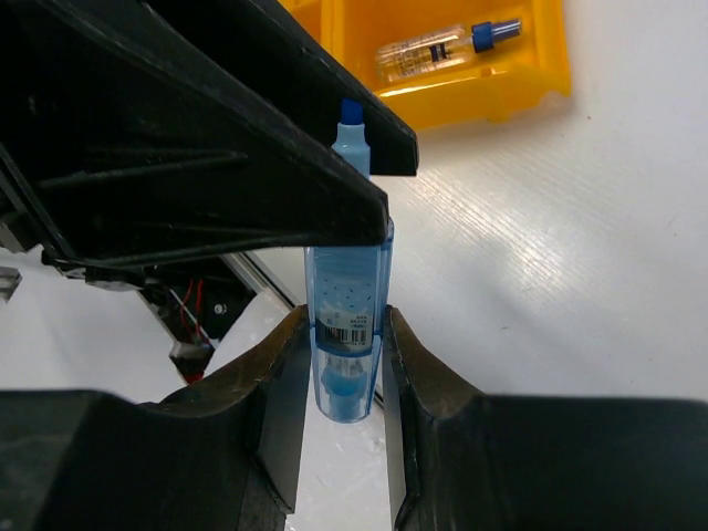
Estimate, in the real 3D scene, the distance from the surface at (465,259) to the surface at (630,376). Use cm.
15 cm

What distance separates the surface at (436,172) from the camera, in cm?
39 cm

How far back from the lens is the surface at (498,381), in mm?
338 mm

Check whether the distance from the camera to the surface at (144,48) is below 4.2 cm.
No

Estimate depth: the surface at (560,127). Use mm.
348 mm

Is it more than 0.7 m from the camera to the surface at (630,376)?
No

